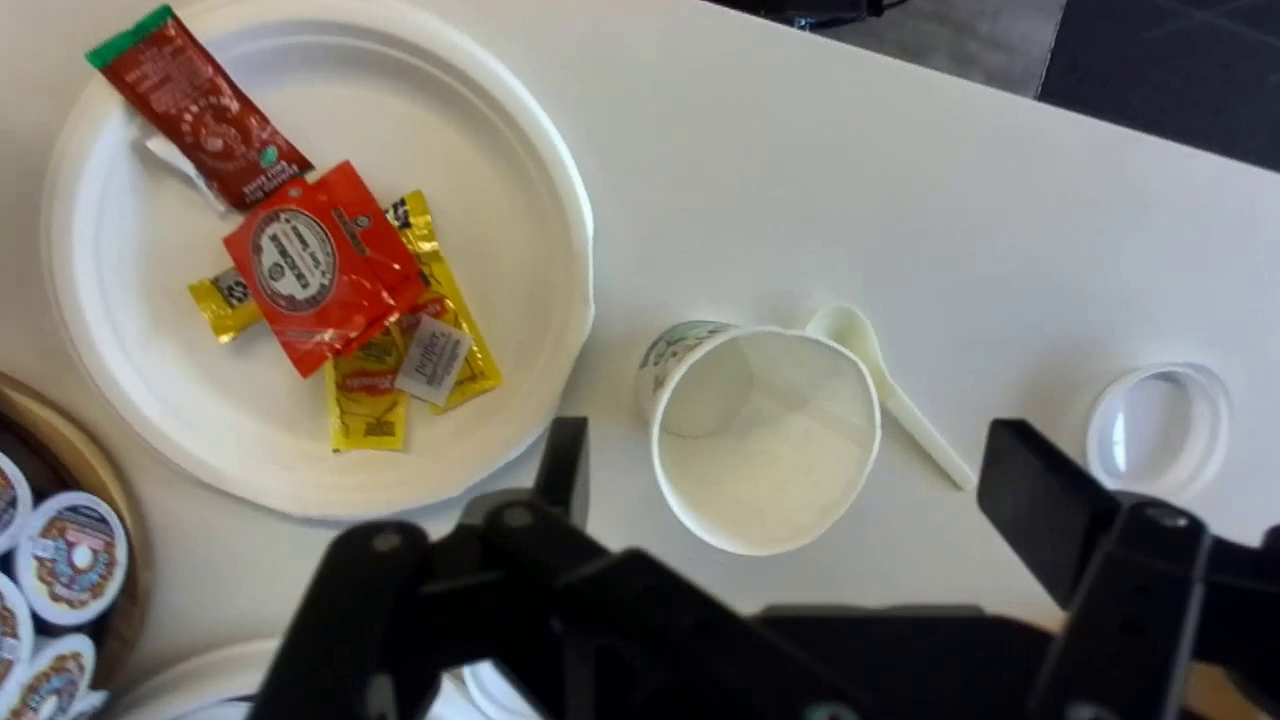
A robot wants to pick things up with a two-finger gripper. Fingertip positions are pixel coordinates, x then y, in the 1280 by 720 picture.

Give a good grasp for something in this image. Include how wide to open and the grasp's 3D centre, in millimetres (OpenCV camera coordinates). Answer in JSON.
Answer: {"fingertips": [[601, 425], [692, 402]], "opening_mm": 37, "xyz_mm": [0, 20, 286]}

